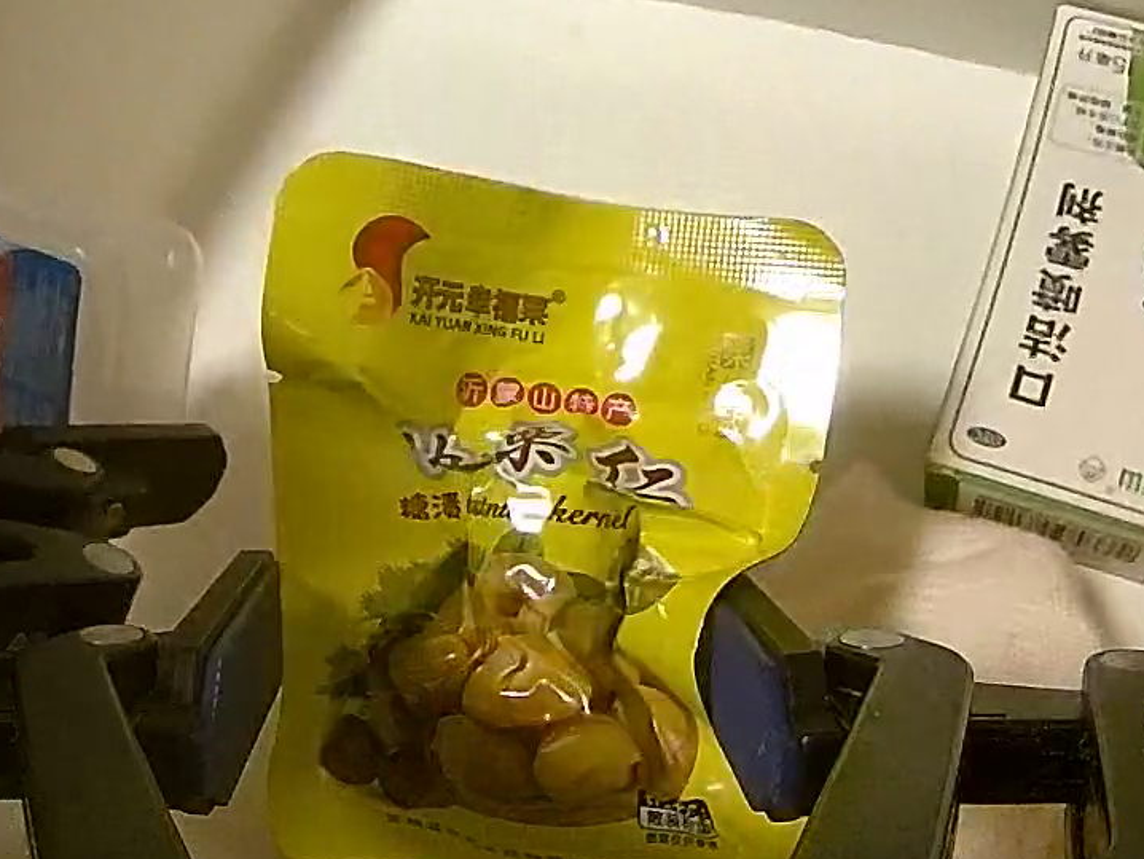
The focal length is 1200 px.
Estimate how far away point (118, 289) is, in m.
0.196
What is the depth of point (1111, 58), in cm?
23.2
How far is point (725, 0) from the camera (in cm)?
30.4
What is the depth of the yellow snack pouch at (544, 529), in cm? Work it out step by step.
Real span ≈ 6.2 cm
Edges: (278, 505), (778, 550)
Apparent span = √((778 - 278)² + (550 - 505)²) = 502 px
Distance from the camera = focal length × real span / apparent span = 1200 × 6.2 / 502 = 14.8 cm
